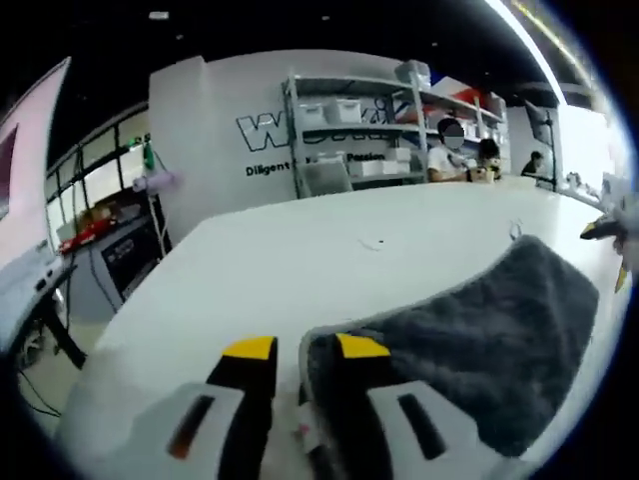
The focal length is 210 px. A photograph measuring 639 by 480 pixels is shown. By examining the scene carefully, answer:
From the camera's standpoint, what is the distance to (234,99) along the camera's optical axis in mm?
1924

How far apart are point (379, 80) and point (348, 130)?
2.633 ft

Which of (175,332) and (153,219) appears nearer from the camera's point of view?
(175,332)

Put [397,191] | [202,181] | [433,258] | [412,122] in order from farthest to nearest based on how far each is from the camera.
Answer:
1. [412,122]
2. [202,181]
3. [397,191]
4. [433,258]

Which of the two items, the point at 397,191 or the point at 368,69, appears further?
the point at 368,69

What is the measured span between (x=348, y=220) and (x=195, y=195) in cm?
219.7

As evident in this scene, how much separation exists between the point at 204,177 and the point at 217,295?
227.9cm

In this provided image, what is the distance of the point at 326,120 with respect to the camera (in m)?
1.99

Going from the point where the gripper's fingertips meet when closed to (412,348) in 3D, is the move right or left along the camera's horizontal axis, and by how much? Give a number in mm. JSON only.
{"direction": "right", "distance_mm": 71}

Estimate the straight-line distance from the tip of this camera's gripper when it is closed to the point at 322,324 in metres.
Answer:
0.09

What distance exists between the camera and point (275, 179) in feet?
7.82

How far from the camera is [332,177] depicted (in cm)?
134.9

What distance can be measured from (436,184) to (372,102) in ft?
7.08

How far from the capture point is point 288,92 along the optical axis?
2013mm

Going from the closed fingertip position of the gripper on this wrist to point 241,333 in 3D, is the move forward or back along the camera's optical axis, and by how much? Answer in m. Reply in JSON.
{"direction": "forward", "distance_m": 0.072}

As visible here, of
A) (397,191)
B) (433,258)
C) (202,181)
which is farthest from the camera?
(202,181)

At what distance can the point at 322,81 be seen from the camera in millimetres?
1723

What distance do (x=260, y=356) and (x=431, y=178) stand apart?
5.318 feet

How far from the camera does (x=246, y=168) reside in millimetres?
2249

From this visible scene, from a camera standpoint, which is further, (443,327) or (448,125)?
(448,125)

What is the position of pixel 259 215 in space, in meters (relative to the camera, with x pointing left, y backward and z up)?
(0.192, -0.713, 0.085)

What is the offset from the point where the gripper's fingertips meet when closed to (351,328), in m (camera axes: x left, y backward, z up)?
(-0.032, -0.028, -0.019)

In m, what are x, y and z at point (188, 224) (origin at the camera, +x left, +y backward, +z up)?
(1.486, -2.149, 0.180)

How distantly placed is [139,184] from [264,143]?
146.9 cm

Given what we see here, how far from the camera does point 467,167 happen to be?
106.6 centimetres

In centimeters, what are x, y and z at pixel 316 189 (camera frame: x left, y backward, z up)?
(-1.6, -155.2, 37.9)

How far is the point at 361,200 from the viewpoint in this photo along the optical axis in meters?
0.73
